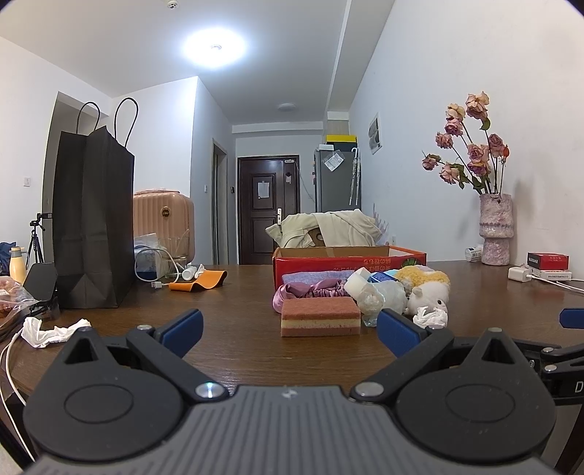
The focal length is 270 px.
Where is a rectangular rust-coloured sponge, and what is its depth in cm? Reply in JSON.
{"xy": [319, 315], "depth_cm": 32.3}
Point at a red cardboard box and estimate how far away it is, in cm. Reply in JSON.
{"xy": [380, 258], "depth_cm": 53.5}
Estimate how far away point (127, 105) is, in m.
2.80
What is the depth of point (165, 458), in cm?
3.4
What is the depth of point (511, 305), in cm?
35.1
